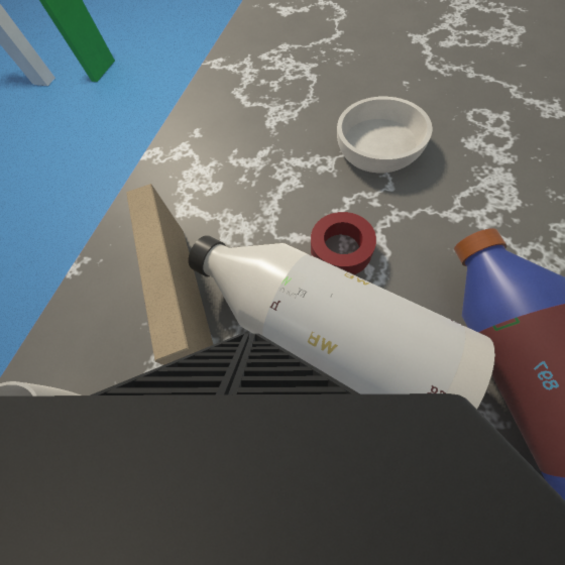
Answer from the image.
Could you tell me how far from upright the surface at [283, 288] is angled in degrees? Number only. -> 79
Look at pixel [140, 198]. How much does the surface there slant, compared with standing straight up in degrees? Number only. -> 90
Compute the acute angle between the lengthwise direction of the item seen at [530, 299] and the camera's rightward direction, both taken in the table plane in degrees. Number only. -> 78
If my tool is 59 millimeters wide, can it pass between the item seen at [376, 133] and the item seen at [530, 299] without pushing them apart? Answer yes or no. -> Yes.
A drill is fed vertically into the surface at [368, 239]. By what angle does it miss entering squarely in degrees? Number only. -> 0
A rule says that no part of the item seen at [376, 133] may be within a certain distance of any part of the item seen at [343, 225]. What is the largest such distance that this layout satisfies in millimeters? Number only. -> 63
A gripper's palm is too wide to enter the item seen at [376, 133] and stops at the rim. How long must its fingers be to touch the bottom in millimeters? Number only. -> 19
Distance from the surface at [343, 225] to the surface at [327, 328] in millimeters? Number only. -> 120
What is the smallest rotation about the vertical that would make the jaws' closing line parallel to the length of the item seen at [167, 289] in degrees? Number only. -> 70
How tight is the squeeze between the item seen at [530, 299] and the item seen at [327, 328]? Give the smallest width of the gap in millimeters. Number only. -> 4
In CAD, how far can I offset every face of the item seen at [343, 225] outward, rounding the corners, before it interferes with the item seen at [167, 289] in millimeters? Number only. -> 103
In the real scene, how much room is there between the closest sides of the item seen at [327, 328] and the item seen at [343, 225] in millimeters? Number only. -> 15
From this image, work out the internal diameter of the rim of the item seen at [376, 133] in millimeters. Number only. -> 82
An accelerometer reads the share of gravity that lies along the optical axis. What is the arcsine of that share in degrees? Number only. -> 64
